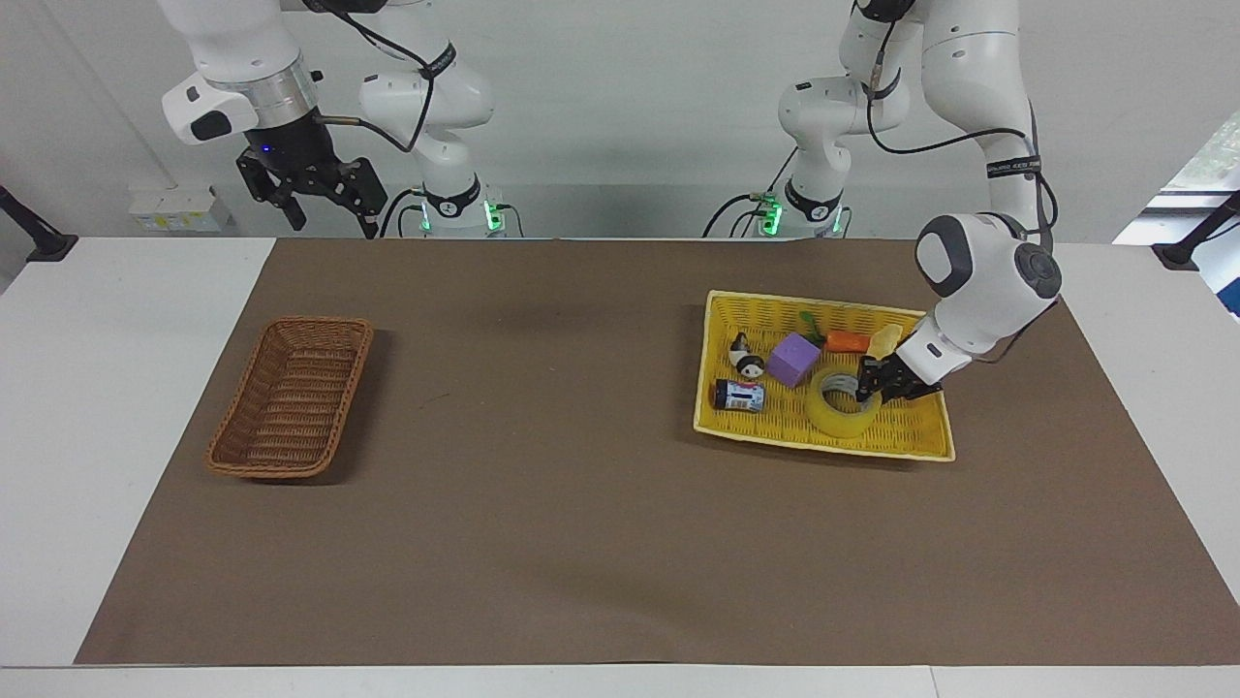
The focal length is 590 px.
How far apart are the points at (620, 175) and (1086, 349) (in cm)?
129.1
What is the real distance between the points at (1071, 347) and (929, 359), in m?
0.539
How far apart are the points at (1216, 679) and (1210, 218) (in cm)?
86.5
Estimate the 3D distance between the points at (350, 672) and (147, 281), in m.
0.883
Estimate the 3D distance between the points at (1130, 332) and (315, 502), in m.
1.474
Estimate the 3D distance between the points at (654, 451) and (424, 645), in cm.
42.6
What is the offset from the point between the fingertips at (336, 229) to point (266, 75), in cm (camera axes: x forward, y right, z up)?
-19.3, 3.1, 9.6
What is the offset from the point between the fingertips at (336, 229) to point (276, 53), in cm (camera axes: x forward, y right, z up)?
-19.5, 4.1, 11.4
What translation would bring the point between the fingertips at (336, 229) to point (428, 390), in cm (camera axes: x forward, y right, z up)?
30.9, 1.1, -21.4
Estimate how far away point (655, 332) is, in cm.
110.7
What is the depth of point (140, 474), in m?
0.924
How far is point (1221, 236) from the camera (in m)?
1.189
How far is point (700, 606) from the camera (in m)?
0.821
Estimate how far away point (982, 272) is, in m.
0.724
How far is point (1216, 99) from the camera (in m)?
1.695
